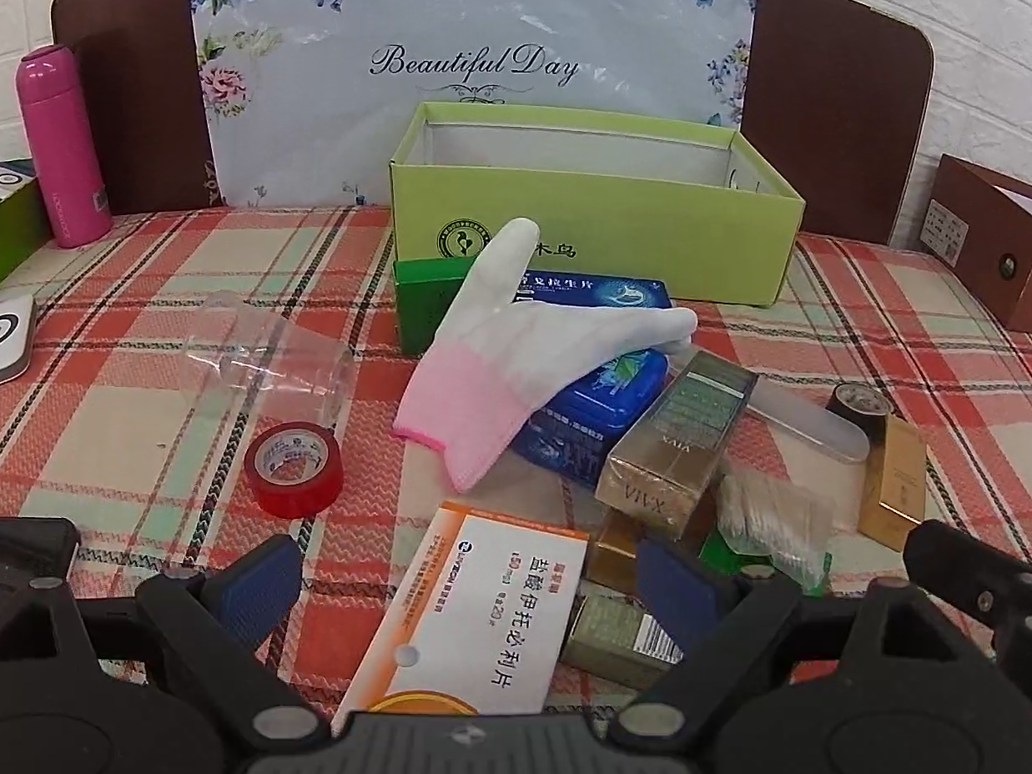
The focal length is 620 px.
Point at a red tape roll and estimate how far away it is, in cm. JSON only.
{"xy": [306, 445], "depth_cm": 29.3}
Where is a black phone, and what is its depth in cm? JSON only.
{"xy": [5, 550], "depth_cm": 23.5}
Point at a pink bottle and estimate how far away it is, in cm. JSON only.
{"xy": [51, 99], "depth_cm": 41.0}
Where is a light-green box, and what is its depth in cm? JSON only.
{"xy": [682, 204], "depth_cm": 37.0}
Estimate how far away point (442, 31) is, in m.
0.447
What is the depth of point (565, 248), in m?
0.401
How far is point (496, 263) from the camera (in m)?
0.311
